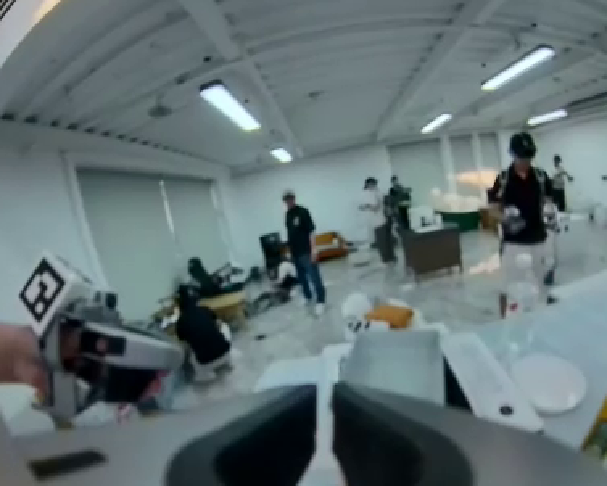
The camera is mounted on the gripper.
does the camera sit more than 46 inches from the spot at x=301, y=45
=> Yes
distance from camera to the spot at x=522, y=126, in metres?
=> 4.159 metres
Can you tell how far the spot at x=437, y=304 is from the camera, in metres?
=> 2.600 metres
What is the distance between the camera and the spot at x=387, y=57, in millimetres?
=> 2309 millimetres
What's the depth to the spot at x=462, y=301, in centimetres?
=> 247.2 centimetres
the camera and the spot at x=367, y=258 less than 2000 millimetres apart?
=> No
